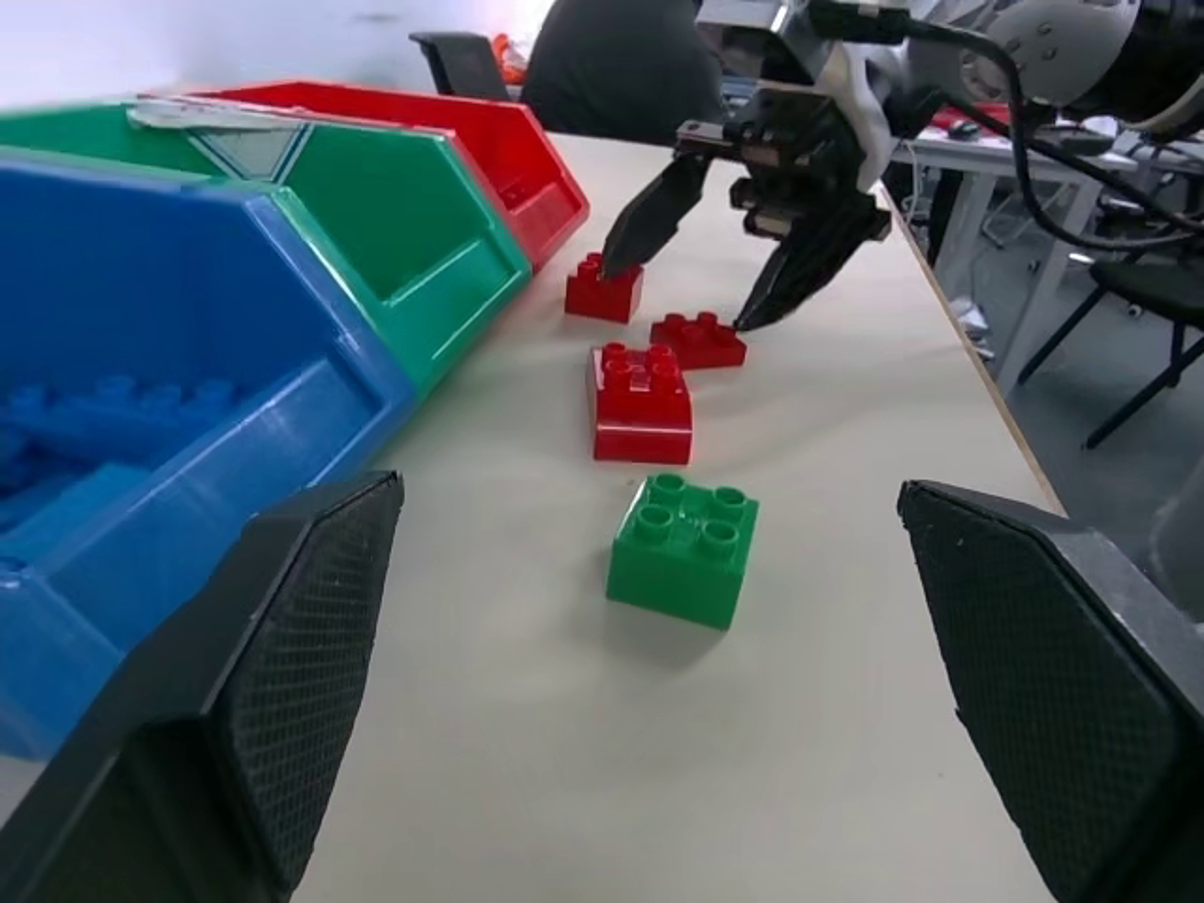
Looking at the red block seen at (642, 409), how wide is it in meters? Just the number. 0.034
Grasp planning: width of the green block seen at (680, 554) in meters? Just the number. 0.032
